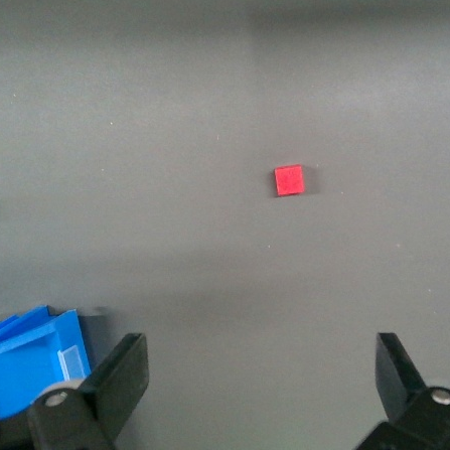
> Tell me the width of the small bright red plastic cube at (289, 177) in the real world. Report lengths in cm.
3.9 cm
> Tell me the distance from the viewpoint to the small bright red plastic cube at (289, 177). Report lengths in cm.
54.3 cm
